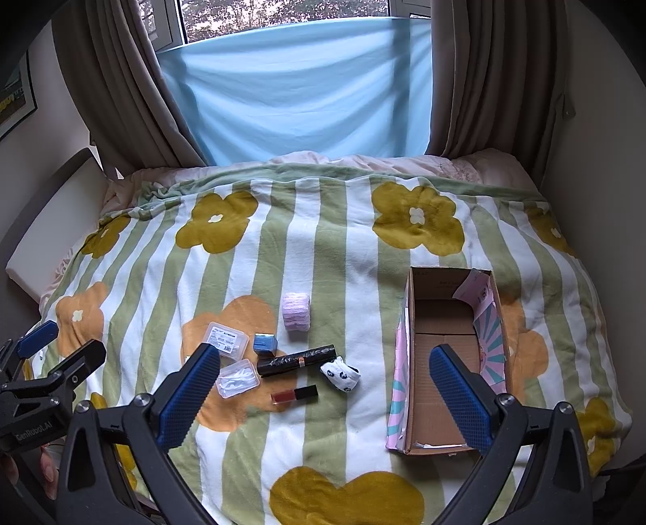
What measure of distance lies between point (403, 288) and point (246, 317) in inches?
13.32

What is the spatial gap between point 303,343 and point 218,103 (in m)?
1.014

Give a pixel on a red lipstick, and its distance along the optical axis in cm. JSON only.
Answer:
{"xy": [294, 394], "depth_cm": 39.3}

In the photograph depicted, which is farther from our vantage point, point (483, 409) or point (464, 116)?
point (464, 116)

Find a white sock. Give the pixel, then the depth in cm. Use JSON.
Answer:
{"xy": [340, 373], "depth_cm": 39.2}

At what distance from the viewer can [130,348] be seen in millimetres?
439

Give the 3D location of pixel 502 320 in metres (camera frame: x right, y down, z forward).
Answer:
(0.304, 0.076, 0.335)

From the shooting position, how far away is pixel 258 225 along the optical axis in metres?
0.615

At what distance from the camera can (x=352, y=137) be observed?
0.963 meters

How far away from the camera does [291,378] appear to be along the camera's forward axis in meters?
0.423

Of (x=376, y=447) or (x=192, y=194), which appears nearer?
(x=376, y=447)

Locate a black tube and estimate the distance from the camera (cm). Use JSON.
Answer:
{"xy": [297, 360], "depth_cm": 41.9}

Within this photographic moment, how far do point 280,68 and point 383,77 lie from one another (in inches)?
16.08

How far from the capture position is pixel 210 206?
70.8 cm

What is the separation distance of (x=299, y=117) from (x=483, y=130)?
75.1 cm

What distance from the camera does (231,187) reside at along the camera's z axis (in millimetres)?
724

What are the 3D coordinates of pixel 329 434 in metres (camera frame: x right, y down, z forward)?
(0.011, 0.271, 0.358)

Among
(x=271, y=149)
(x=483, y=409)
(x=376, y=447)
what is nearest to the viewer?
(x=483, y=409)

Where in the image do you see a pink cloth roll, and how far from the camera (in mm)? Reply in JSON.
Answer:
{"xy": [296, 312], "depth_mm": 459}

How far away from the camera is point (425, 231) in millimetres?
564

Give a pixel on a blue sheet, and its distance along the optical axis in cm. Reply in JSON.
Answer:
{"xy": [298, 89], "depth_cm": 78.6}

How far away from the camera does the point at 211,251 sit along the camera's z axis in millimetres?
588
